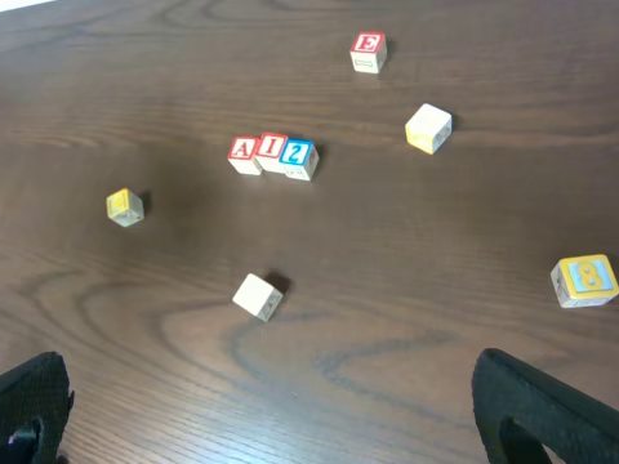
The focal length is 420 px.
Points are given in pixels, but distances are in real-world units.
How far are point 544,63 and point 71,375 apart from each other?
1.923 feet

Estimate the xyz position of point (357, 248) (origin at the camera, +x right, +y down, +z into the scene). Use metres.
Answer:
(0.045, 0.015, 0.406)

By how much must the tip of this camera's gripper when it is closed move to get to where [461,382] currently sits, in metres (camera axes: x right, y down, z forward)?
(0.128, 0.083, 0.245)

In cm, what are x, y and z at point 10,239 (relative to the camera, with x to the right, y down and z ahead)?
(-42.0, 1.0, 54.4)

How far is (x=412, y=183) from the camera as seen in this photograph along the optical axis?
418mm

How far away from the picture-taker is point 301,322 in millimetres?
392

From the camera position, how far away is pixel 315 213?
433 millimetres

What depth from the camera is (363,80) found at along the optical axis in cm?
48.4

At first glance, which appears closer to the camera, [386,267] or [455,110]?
[386,267]

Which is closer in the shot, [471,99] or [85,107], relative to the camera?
[471,99]

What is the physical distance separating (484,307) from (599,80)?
239 mm

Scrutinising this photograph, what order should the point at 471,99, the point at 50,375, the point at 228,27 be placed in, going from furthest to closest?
1. the point at 228,27
2. the point at 471,99
3. the point at 50,375

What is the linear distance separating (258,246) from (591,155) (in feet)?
1.014

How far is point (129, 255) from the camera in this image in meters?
0.476

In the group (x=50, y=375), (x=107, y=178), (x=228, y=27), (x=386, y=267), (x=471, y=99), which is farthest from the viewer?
(x=228, y=27)

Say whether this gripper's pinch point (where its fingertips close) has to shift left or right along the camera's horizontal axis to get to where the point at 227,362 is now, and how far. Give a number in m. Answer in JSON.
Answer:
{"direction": "left", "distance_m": 0.068}

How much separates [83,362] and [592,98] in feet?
1.867

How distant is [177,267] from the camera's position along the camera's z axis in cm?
45.2

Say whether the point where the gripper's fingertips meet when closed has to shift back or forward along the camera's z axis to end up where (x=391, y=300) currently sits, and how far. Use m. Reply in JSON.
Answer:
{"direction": "forward", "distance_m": 0.284}

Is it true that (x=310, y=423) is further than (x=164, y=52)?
No

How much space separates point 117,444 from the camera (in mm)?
390

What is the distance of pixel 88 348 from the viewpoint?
0.442 metres

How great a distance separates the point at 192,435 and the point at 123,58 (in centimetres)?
56.3

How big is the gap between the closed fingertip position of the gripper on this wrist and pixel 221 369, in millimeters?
323

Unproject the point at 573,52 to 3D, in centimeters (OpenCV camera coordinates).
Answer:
(25.2, -17.3, 42.7)

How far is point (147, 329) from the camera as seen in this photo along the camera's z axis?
1.416 feet

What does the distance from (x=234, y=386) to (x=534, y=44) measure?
0.448m
